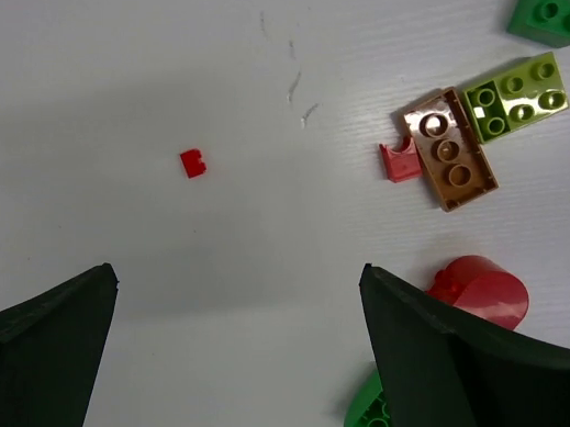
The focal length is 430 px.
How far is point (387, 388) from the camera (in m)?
0.12
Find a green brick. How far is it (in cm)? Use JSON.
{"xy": [506, 102], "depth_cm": 22.7}
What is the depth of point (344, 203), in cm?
26.3
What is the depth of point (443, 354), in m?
0.09
